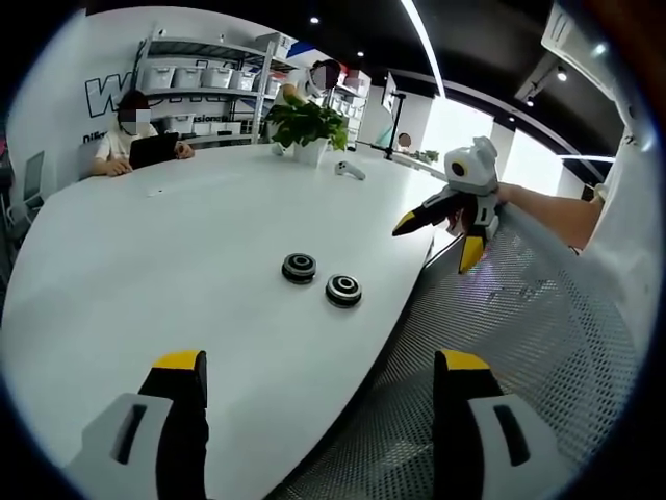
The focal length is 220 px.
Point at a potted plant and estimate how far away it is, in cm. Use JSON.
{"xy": [308, 125], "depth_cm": 78.1}
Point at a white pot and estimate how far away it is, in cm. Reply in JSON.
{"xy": [308, 155], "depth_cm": 88.2}
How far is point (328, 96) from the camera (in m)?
3.077
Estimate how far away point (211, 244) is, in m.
0.299
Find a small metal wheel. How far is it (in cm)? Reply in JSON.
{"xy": [343, 289], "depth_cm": 25.1}
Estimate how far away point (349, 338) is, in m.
0.216
